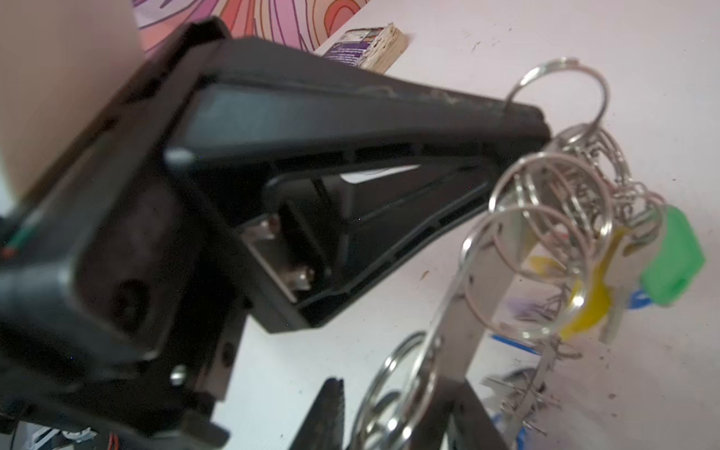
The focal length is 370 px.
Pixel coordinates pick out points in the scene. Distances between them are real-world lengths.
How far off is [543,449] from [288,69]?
241mm

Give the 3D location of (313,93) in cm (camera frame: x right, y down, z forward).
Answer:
(-1.0, -2.8, 8.1)

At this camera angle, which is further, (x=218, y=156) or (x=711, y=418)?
(x=711, y=418)

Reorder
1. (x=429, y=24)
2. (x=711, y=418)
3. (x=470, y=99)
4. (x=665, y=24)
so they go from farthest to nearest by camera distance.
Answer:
1. (x=429, y=24)
2. (x=665, y=24)
3. (x=711, y=418)
4. (x=470, y=99)

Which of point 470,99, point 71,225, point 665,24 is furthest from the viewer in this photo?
point 665,24

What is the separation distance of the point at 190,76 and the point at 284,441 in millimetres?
278

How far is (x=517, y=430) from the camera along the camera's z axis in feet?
0.76

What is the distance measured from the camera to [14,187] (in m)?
0.07

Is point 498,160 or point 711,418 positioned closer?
point 498,160

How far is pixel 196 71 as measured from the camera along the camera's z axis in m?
0.09

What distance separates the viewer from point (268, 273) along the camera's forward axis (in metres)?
0.09

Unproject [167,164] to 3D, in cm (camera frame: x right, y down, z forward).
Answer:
(-3.5, -1.1, 7.1)

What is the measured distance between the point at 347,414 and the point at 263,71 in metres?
0.26

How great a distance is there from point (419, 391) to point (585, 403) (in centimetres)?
19.8

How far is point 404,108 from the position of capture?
7.9 cm

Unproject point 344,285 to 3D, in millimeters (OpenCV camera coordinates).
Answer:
(-4, 15, 106)

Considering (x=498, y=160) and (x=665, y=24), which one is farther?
(x=665, y=24)

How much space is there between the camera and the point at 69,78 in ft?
0.25

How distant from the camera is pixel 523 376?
0.24 metres

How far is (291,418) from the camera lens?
0.998ft

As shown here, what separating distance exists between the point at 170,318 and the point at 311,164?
3.6 cm

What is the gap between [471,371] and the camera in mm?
262
